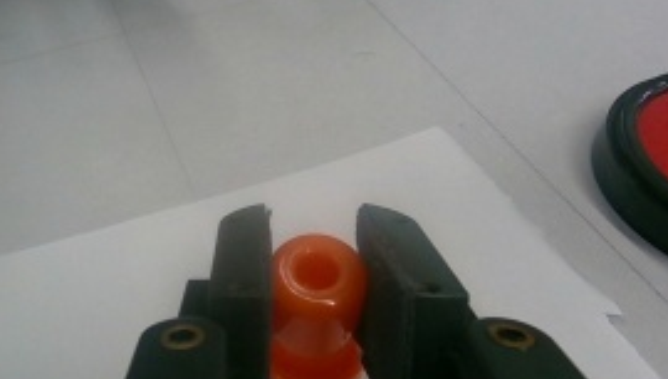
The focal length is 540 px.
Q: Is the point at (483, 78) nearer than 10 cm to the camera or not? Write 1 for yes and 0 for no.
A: 0
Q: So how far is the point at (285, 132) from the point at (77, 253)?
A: It's about 70 mm.
